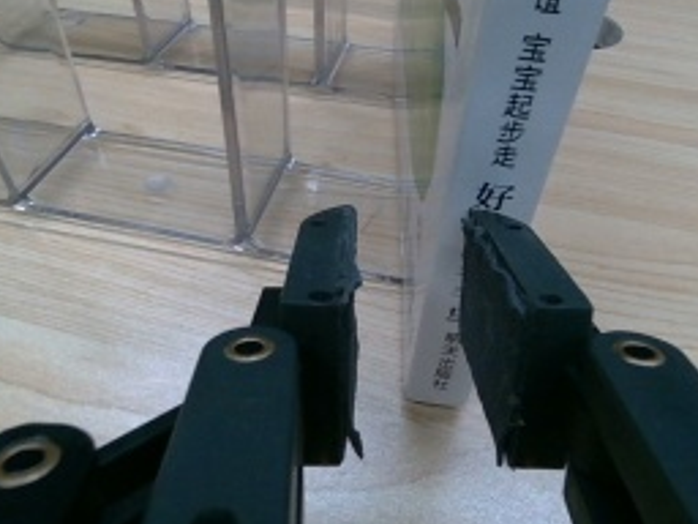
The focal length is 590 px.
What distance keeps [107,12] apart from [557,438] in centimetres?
31.7

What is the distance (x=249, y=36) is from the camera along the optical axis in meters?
0.157

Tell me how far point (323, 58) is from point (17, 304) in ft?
0.506

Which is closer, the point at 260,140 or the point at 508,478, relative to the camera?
the point at 508,478

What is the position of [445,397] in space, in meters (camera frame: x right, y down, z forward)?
(0.025, 0.035, 0.154)

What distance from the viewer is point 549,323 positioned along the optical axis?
0.073m

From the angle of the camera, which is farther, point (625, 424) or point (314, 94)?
point (314, 94)

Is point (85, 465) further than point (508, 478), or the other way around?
point (508, 478)

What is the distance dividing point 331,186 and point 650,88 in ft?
0.535

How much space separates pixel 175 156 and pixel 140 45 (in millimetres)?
78

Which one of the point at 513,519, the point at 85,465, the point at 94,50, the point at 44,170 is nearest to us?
the point at 85,465

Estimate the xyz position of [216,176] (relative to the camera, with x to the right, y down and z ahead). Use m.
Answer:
(-0.049, -0.032, 0.219)

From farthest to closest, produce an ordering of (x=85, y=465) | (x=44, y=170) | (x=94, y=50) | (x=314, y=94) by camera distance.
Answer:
(x=94, y=50), (x=314, y=94), (x=44, y=170), (x=85, y=465)

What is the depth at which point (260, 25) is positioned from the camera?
165mm

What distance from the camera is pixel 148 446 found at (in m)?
0.068

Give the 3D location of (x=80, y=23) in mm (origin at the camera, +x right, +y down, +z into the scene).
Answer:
(-135, -120, 295)

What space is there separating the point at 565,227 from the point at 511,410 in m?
0.141

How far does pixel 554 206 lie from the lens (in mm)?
212

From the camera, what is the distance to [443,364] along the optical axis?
138 millimetres

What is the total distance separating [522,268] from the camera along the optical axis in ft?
0.263

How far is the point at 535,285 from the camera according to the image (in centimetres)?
7.7

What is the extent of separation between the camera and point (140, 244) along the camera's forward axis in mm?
197
